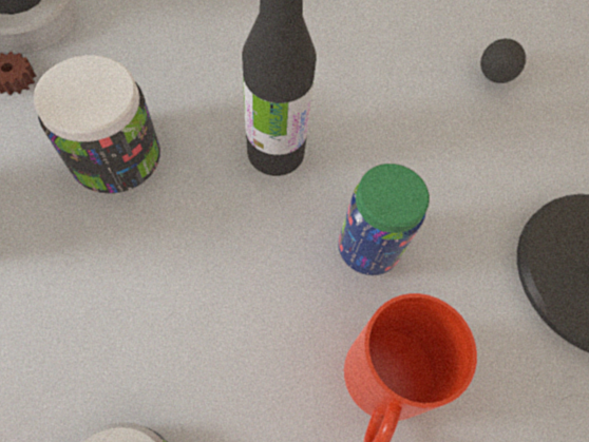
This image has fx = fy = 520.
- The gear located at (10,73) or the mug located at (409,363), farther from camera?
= gear
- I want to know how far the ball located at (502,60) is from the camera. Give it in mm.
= 558
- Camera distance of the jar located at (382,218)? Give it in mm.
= 388
